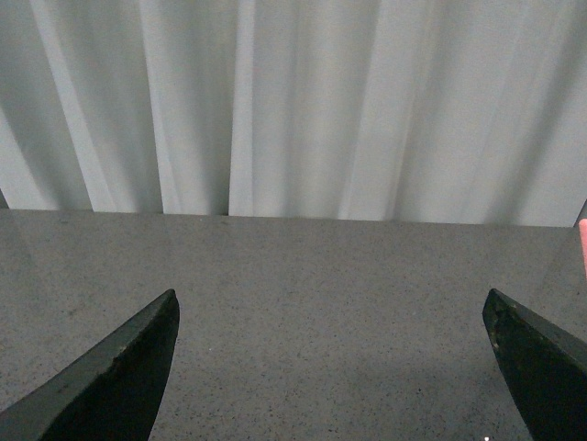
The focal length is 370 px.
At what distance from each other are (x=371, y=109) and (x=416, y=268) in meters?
0.25

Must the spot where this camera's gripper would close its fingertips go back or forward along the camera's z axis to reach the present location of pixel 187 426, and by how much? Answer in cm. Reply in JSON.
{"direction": "forward", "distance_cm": 23.7}

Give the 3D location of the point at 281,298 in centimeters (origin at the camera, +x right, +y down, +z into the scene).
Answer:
(-1.6, 9.6, 48.9)

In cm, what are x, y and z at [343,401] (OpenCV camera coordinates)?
(5.0, 17.5, 36.3)

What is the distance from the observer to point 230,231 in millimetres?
635

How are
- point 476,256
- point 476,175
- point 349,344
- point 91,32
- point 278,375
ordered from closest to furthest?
point 278,375 < point 349,344 < point 91,32 < point 476,256 < point 476,175

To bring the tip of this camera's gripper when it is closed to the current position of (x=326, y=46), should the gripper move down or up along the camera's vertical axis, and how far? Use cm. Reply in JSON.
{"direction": "up", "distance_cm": 28.1}

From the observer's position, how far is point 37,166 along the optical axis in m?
0.62

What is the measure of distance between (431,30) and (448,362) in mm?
442

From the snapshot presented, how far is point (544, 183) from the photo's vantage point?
25.10 inches

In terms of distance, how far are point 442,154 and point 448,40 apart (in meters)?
0.17

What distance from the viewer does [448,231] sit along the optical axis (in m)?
0.65

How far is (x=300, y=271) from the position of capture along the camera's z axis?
54.1 cm

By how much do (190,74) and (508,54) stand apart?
1.515 feet

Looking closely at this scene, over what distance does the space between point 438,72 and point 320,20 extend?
192mm

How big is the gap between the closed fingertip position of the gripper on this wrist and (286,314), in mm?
374

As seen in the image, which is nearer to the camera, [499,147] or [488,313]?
[488,313]

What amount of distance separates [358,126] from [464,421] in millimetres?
426

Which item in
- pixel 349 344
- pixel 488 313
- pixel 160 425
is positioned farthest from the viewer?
pixel 349 344

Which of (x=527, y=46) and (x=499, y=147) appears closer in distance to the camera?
(x=527, y=46)

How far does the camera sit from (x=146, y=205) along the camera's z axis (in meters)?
0.69

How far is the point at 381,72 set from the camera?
1.750ft

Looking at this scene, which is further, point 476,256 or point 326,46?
point 476,256

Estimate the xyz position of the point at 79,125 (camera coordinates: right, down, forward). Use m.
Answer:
(-0.331, -0.155, 0.562)

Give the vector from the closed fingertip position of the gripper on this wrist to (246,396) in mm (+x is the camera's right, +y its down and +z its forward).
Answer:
(-56, 150, 265)

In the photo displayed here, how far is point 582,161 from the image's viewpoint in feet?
2.02

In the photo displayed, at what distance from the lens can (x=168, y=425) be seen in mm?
339
